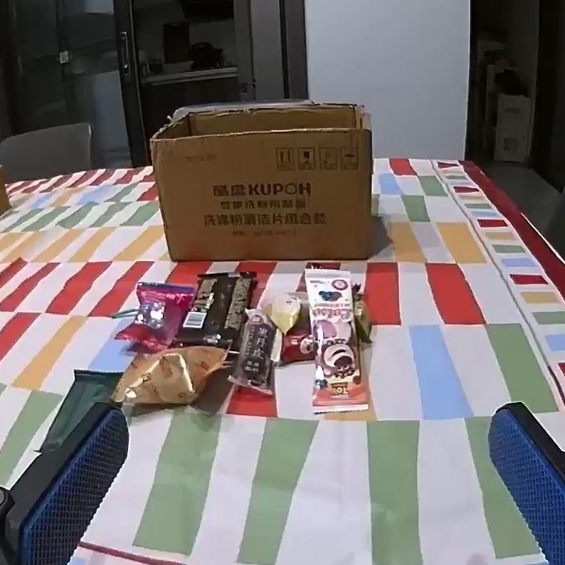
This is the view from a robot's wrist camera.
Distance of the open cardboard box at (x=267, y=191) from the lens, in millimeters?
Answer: 456
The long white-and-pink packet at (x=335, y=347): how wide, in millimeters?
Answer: 34
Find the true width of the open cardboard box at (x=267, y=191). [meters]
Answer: 0.236
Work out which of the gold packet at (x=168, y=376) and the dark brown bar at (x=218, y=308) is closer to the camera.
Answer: gold packet
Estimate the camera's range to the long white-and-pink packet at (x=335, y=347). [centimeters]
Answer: 33.0
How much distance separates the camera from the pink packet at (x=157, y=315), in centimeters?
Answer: 37.3
